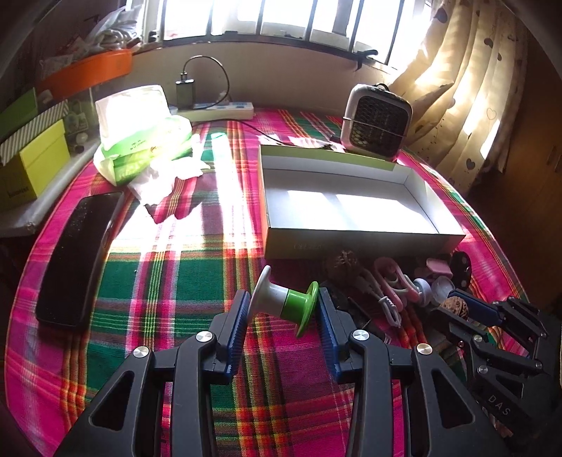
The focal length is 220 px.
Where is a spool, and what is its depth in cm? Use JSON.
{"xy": [276, 300], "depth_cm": 10.5}
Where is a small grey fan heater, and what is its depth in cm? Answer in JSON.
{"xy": [377, 118], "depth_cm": 30.0}
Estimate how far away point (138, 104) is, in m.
0.20
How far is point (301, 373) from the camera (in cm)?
12.0
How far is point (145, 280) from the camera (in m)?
0.15
